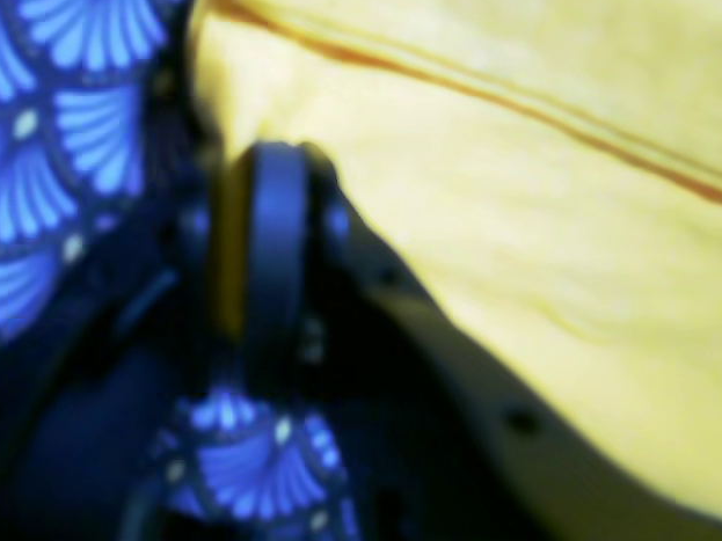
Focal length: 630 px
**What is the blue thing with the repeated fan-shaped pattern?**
It is a piece of patterned fabric.

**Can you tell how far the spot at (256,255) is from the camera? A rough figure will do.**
about 10 cm

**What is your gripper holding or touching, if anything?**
Apparently the yellow cloth

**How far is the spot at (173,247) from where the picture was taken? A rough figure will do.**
about 9 cm

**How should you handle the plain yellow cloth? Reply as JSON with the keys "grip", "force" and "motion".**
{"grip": "pinch a fold or edge of the cloth", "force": "gentle", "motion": "lift slowly and avoid snagging or pulling hard on it"}

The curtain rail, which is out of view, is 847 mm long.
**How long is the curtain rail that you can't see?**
847 mm

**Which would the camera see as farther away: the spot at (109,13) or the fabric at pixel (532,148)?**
the fabric at pixel (532,148)

